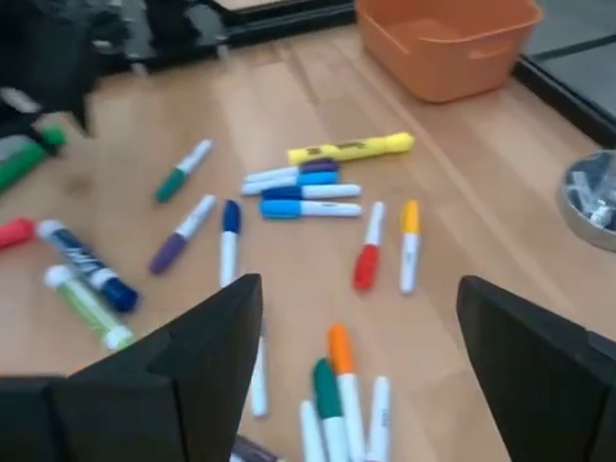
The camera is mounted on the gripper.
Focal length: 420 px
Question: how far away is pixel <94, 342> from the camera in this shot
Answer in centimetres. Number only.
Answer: 30.3

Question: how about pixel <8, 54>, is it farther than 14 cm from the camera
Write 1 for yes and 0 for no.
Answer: 1

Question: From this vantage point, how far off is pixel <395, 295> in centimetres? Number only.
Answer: 31.2

